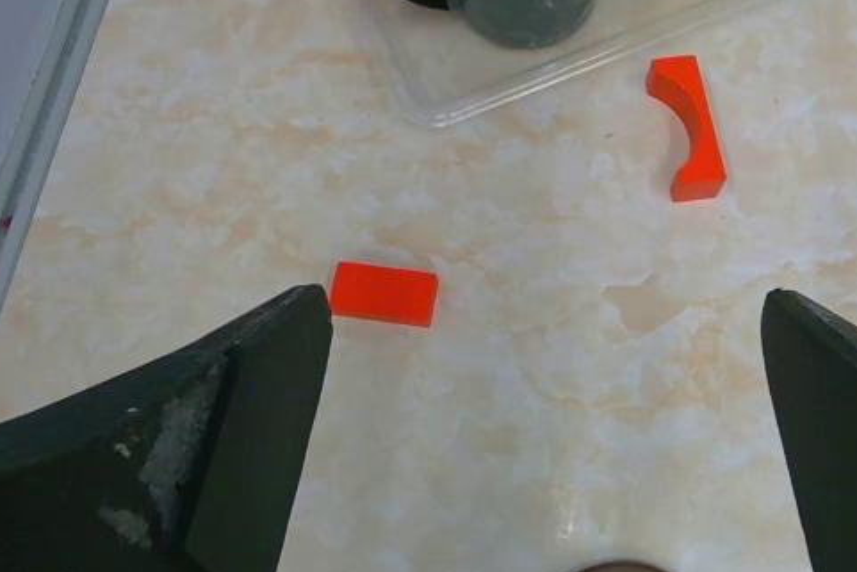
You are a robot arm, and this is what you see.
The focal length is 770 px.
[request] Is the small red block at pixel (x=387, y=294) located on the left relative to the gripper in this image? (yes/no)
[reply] Yes.
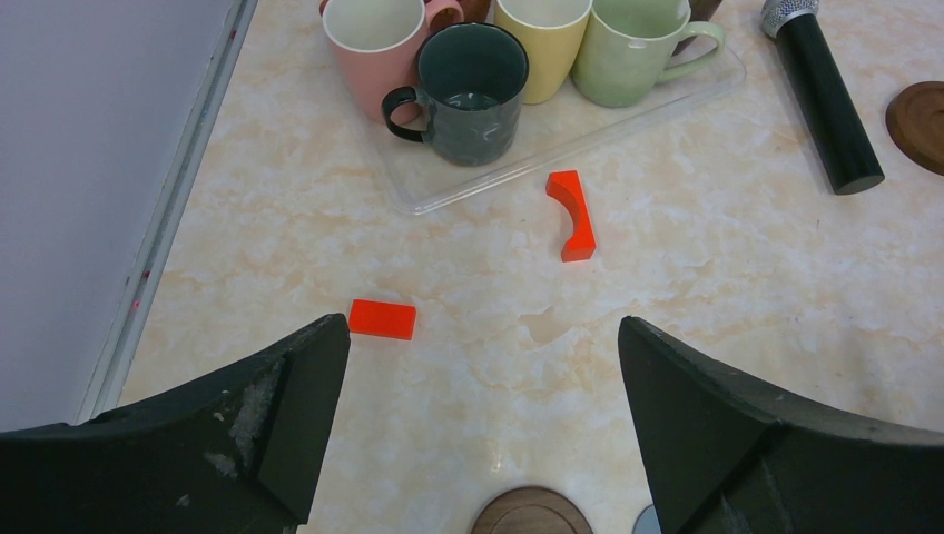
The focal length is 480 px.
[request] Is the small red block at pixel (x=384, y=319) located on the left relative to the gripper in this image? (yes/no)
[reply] Yes.
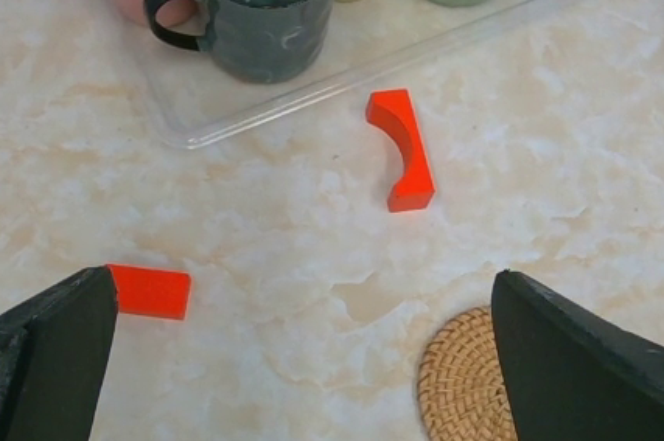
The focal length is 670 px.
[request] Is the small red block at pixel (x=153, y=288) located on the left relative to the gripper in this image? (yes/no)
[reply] Yes.
